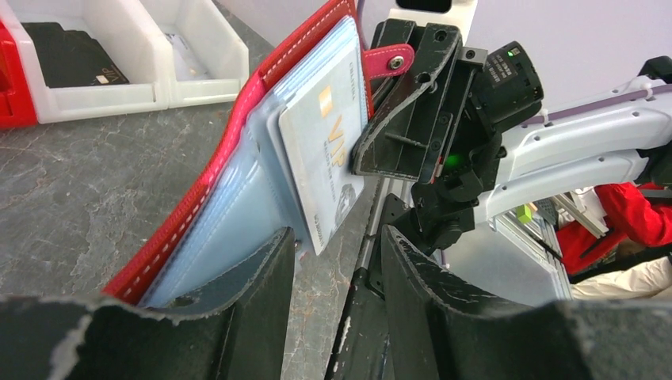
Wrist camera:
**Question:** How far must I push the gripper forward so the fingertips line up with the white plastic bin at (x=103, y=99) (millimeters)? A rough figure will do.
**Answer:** 202

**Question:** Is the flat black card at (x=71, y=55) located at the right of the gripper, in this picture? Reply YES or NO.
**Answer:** NO

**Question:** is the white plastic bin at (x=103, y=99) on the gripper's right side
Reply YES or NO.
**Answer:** NO

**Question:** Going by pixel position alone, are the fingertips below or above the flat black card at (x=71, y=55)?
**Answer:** below

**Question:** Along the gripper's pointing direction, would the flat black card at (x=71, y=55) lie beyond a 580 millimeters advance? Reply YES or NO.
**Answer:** NO

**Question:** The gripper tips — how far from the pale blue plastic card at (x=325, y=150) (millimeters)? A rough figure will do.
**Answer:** 36

